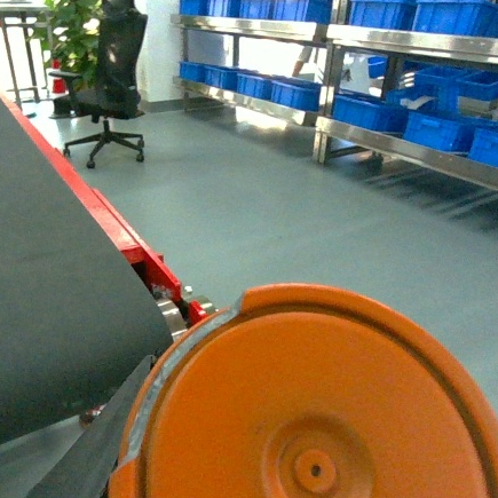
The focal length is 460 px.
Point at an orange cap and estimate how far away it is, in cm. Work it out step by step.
Location: (324, 419)
Opposite edges: (134, 406), (489, 406)
Span in the image = 489 − 134 = 355 px
True span ≈ 5.3 cm
Depth = focal length × true span / span in the image = 460 × 5.3 / 355 = 6.9 cm
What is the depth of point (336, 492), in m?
0.07
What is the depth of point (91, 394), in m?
0.45
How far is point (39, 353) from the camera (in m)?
0.44
